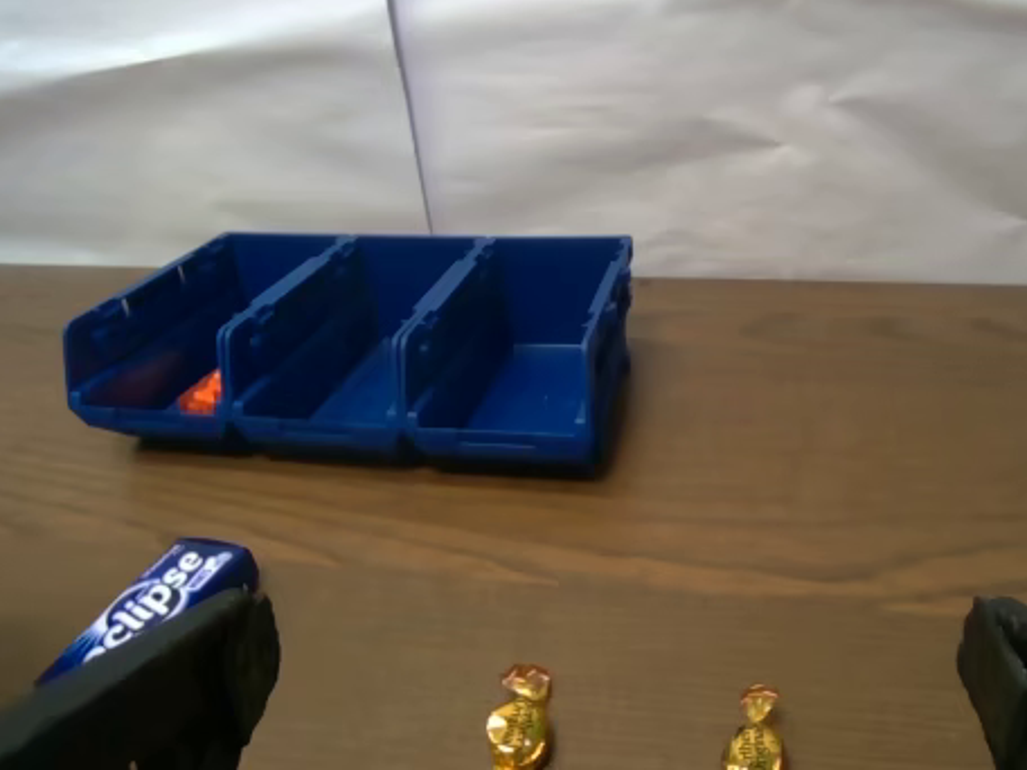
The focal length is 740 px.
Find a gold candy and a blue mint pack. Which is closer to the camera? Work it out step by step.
Gold candy: at (519, 726), depth ≈ 26.0 cm
Blue mint pack: at (208, 566), depth ≈ 31.4 cm
Depths: 26.0 < 31.4
Answer: gold candy
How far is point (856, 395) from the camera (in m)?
0.451
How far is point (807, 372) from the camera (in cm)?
47.5
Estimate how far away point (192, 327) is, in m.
0.480
